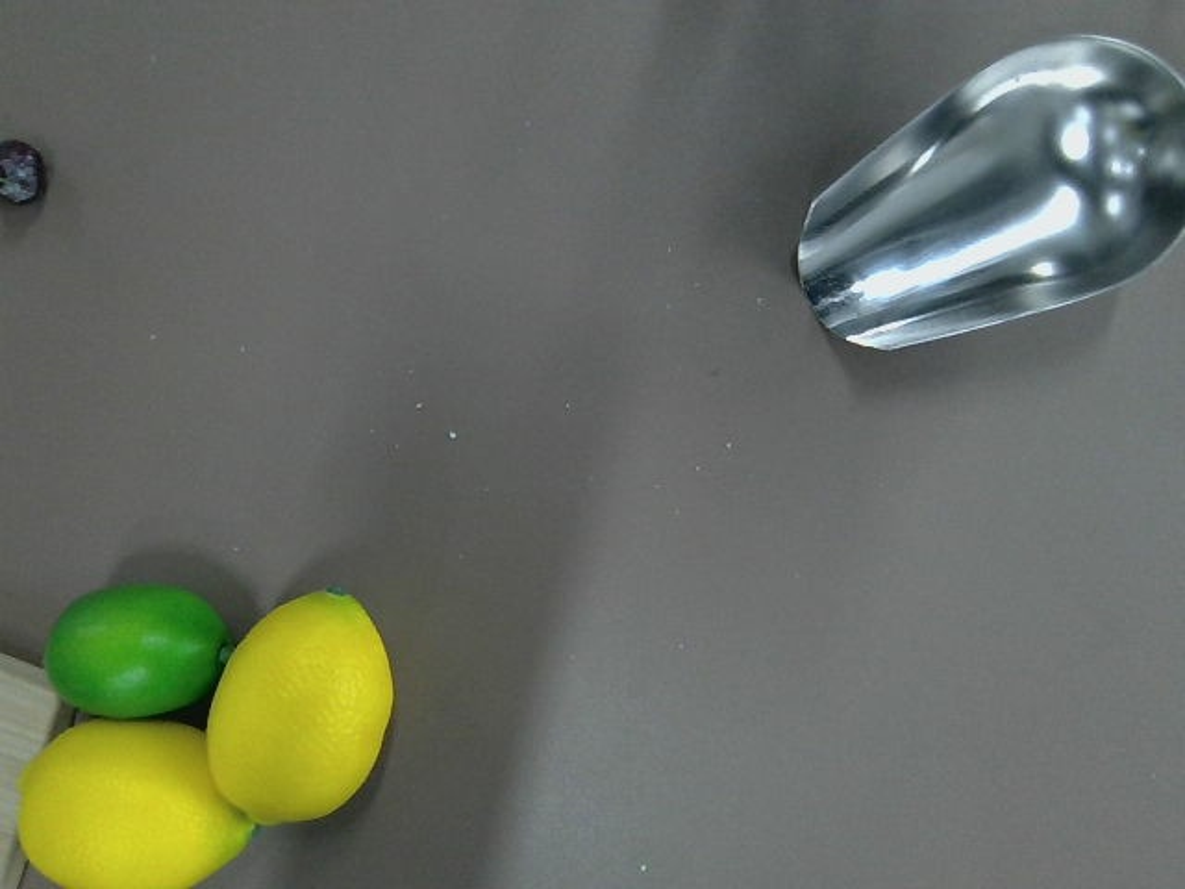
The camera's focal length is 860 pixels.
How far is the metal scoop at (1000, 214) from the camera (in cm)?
33.9
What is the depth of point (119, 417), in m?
0.380
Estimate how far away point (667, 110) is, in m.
0.369
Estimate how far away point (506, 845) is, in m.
0.365
